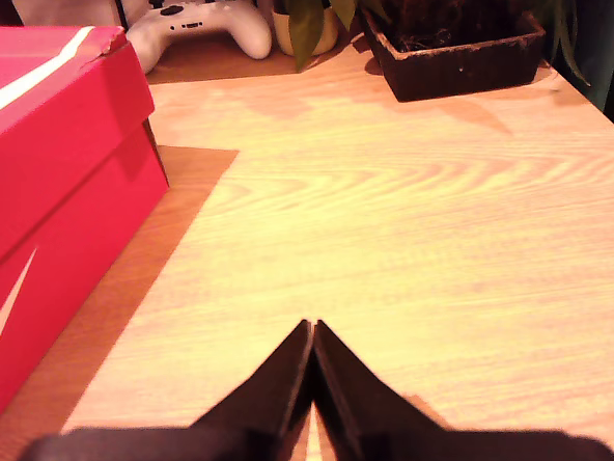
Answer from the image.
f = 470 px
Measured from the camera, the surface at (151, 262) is 28.7 centimetres away.
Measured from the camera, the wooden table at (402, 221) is 28.9 centimetres away.
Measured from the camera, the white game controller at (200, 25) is 49.1 centimetres away.
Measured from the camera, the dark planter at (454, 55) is 36.7 centimetres away.
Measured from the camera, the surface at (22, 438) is 21.2 centimetres away.
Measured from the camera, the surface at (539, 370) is 20.9 centimetres away.
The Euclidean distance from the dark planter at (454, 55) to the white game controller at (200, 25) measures 26.7 centimetres.
